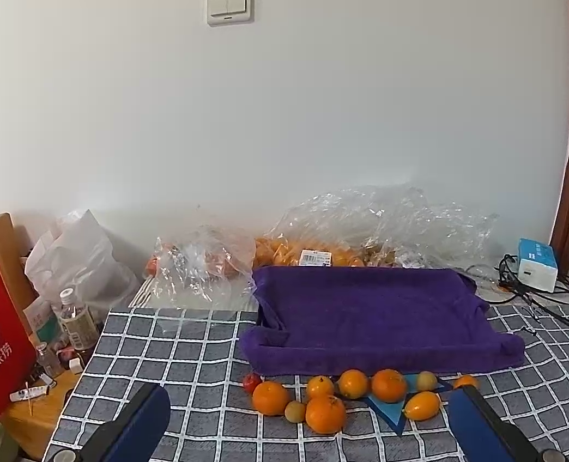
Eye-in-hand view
Operator: Quick check: how far is the small red fruit @ x=251, y=381 from the point at x=116, y=276?
Robot: 44.4cm.
Operator: Farther one, the small red fruit @ x=251, y=381 or the blue-white box @ x=538, y=264?
Robot: The blue-white box.
Operator: distance from camera to the point at x=116, y=276?
Robot: 64.5cm.
Operator: Which one is farther, camera-wise: the point at x=295, y=3 or the point at x=217, y=405?
Robot: The point at x=295, y=3.
